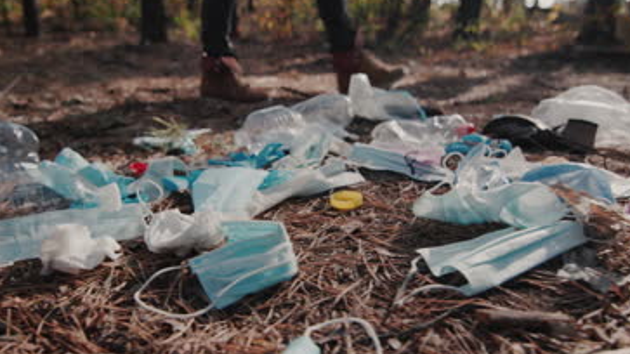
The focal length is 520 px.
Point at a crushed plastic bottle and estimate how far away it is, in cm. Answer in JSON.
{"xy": [611, 117], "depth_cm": 91.8}
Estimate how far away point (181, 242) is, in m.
0.554
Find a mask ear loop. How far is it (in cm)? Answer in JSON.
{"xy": [374, 340], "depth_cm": 43.2}
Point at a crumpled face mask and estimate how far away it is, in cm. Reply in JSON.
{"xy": [500, 254], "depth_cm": 50.9}
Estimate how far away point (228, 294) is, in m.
0.496
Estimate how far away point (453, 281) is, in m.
0.500
